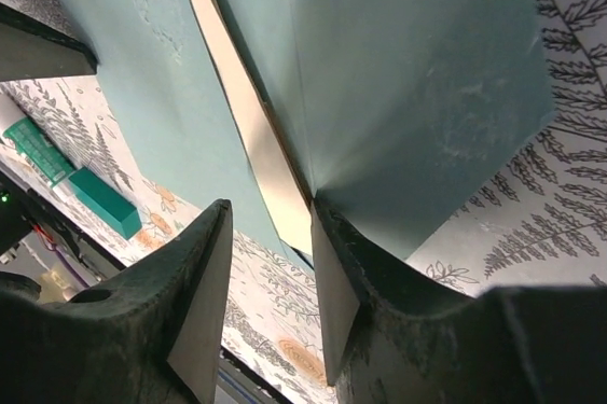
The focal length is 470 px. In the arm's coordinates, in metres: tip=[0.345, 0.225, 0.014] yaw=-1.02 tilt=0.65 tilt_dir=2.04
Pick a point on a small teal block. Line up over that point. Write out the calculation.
Small teal block: at (96, 194)
Going straight down, the gripper lands at: (287, 190)
Error right in the image ≈ -0.141 m
Error up in the image ≈ -0.108 m
Image right, in the arm's axes = (cos(yaw), sin(yaw)) = (cos(-1.02), sin(-1.02)) = (0.523, -0.852)
Image up, in the arm's axes = (-sin(yaw), cos(yaw)) = (0.852, 0.523)
Move = error right × image right + error up × image up = -0.141 × (0.523, -0.852) + (-0.108) × (0.852, 0.523) = (-0.166, 0.064) m
Goal = tip + move = (0.345, 0.225) + (-0.166, 0.064) = (0.179, 0.289) m
Length of the move = √((-0.166)² + 0.064²) = 0.178 m
Already lined up (within 0.02 m)? 0.178 ≥ 0.02, so no
